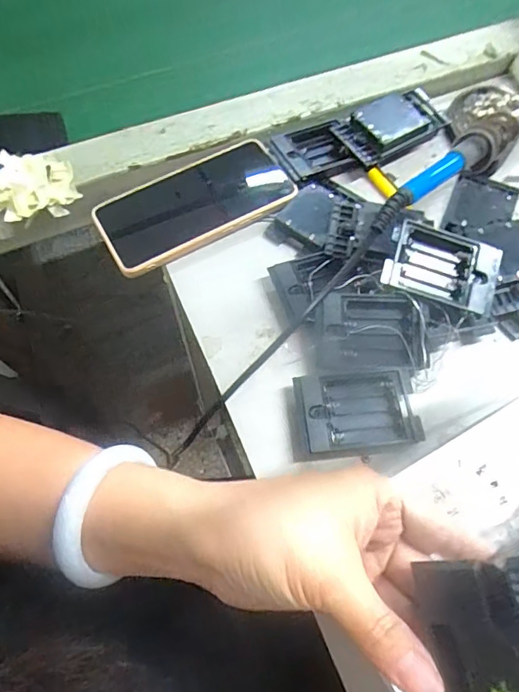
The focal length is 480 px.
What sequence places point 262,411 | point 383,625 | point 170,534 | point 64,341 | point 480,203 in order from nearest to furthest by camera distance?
point 383,625 → point 170,534 → point 262,411 → point 480,203 → point 64,341

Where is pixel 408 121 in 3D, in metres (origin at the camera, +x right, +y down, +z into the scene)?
(0.136, -0.204, 0.436)

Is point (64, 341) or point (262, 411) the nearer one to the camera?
point (262, 411)

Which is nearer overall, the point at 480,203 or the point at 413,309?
the point at 413,309

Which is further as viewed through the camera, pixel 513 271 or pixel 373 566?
pixel 513 271

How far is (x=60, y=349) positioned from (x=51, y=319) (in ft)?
0.238

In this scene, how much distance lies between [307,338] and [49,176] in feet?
0.832

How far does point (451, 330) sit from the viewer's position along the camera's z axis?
1.161ft

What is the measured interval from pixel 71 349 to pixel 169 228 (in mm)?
715

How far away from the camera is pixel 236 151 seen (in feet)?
1.428

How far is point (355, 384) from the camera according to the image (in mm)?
342

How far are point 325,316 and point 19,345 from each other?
0.933 m

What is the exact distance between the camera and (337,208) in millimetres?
393

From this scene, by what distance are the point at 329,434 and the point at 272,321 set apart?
99mm

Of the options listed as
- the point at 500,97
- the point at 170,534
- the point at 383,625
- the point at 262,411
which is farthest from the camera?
the point at 500,97

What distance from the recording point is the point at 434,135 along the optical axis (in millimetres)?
443

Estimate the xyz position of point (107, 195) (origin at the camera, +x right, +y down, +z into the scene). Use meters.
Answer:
(-0.131, -0.129, 0.411)

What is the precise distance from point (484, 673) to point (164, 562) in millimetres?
134

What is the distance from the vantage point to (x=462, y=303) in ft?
1.155

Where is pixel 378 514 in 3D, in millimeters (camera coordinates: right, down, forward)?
(52, 74, 210)

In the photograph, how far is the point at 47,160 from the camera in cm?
40.2

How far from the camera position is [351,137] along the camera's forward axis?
1.402ft

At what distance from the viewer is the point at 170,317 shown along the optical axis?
1105 millimetres
